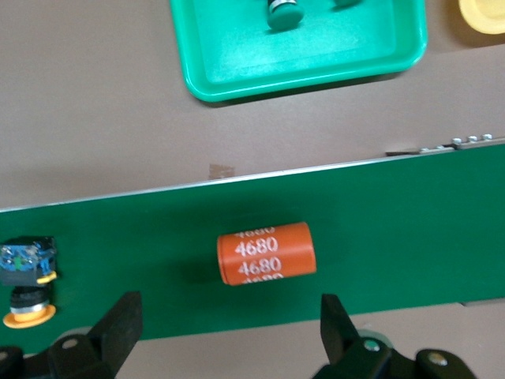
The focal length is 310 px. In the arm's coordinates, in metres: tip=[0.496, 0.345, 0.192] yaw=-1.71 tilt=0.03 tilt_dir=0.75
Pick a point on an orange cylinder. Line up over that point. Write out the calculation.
Orange cylinder: pixel (267, 253)
Going straight down, the gripper lands at: (241, 258)
Error right in the image: about 0.020 m
Error up in the image: about 0.004 m
Image right, in the arm's axes = (cos(yaw), sin(yaw)) = (cos(-1.71), sin(-1.71)) = (-0.139, -0.990)
Image up, in the arm's axes = (-sin(yaw), cos(yaw)) = (0.990, -0.139)
Move = error right * image right + error up * image up = 0.020 * (-0.139, -0.990) + 0.004 * (0.990, -0.139) = (0.001, -0.020) m
Goal = tip + move = (0.496, 0.345) + (0.001, -0.020) = (0.497, 0.325) m
Distance to move = sqrt(0.001^2 + (-0.020)^2) = 0.02002 m
Lined up already (within 0.02 m)? 0.02002 >= 0.02, so no
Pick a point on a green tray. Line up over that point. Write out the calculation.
Green tray: pixel (316, 67)
Going straight down, the gripper lands at: (241, 258)
Error right in the image: about 0.079 m
Error up in the image: about 0.177 m
Image right, in the arm's axes = (cos(yaw), sin(yaw)) = (cos(-1.71), sin(-1.71)) = (-0.139, -0.990)
Image up, in the arm's axes = (-sin(yaw), cos(yaw)) = (0.990, -0.139)
Move = error right * image right + error up * image up = 0.079 * (-0.139, -0.990) + 0.177 * (0.990, -0.139) = (0.164, -0.103) m
Goal = tip + move = (0.496, 0.345) + (0.164, -0.103) = (0.660, 0.242) m
Distance to move = sqrt(0.164^2 + (-0.103)^2) = 0.194 m
Lined up already (within 0.02 m)? 0.194 >= 0.02, so no
